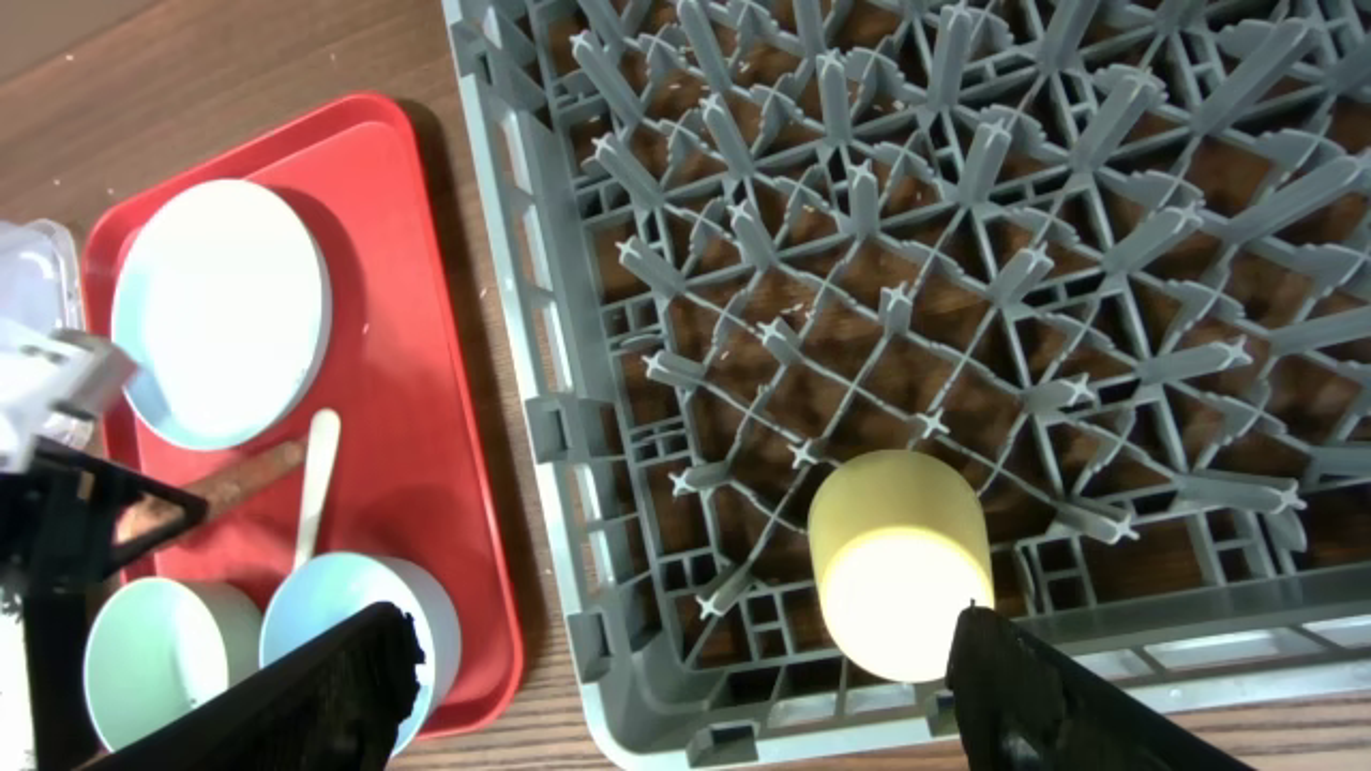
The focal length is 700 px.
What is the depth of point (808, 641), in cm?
34.9
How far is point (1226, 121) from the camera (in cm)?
30.5
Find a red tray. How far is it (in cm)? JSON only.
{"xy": [412, 510], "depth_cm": 43.4}
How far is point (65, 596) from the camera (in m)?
0.50
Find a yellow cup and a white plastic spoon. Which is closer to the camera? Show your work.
Yellow cup: pixel (896, 521), depth ~ 23.2 cm
White plastic spoon: pixel (326, 425), depth ~ 45.1 cm
Compare the depths: 23.2 < 45.1
Closer: yellow cup
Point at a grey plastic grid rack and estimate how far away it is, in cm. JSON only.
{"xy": [965, 232], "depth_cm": 34.9}
